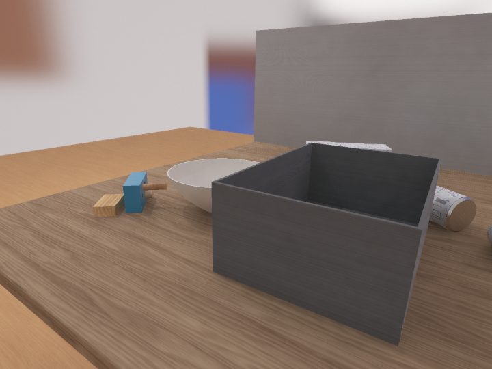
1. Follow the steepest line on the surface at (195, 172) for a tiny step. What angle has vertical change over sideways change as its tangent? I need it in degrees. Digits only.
55
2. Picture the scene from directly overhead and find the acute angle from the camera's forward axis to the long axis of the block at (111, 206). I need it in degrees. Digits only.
5
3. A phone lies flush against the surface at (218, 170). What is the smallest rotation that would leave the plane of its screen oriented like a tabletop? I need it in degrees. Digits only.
54
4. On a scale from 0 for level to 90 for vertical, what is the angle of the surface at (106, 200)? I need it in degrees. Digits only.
0
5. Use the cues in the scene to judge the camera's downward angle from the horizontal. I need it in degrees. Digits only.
18
